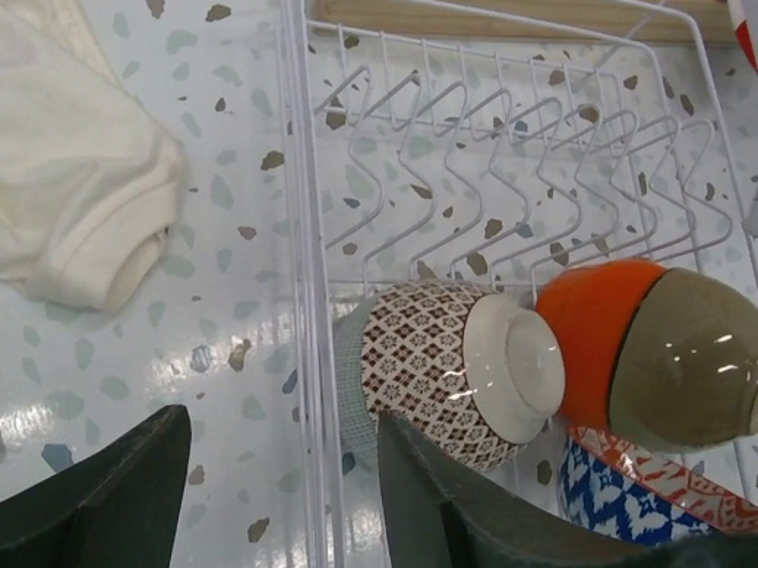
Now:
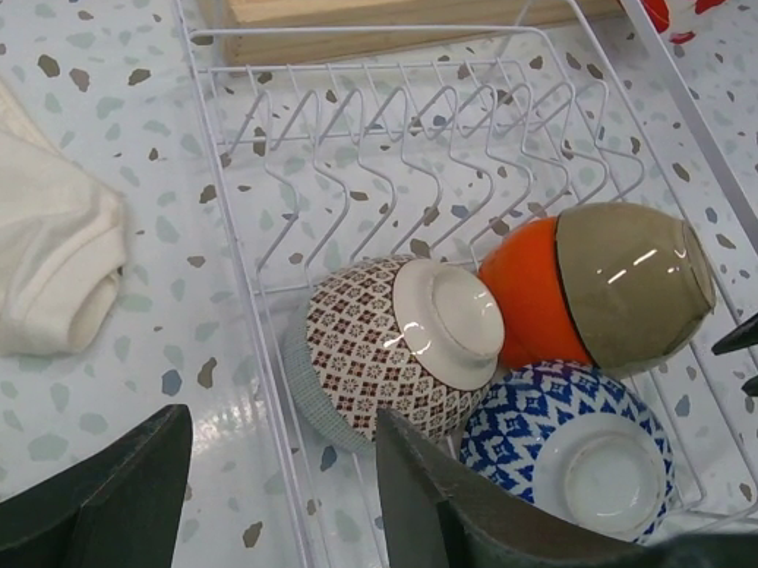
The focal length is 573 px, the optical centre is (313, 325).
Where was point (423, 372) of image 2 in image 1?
[480, 420]
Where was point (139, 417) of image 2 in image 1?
[163, 390]
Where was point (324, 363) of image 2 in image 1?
[375, 387]
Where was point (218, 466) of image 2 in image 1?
[236, 454]
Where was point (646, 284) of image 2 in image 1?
[714, 363]
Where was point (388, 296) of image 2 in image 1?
[459, 333]
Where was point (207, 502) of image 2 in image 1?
[217, 489]
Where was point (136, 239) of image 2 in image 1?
[188, 196]
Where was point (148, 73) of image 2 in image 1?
[228, 11]
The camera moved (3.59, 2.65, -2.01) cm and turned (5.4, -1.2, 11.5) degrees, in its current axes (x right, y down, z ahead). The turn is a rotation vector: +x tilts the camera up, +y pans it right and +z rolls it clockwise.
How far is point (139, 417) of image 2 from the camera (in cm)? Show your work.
Same point in image 1: (163, 390)
Lens distortion: small
With the camera's turn undone = (163, 390) rotated by (-5.4, 1.2, -11.5) degrees = (195, 473)
Shift in x = 195 − 139 = 56 px
Pixels from centre = 195 − 313 = -118 px
Depth = (focal length × move right − pixels from centre × move ahead) / shift = (573 × 3.59 − (-118) × (-2.01)) / 56 = (2057.07 − 237.18) / 56 = 1819.89 / 56 = 32.5 cm
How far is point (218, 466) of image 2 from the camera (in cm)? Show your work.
Same point in image 1: (236, 454)
Lens distortion: small
With the camera's turn undone = (236, 454) rotated by (-5.4, 1.2, -11.5) degrees = (280, 523)
Shift in x = 280 − 218 = 62 px
Pixels from centre = 280 − 313 = -33 px
Depth = (focal length × move right − pixels from centre × move ahead) / shift = (573 × 3.59 − (-33) × (-2.01)) / 62 = (2057.07 − 66.33) / 62 = 1990.74 / 62 = 32.1 cm
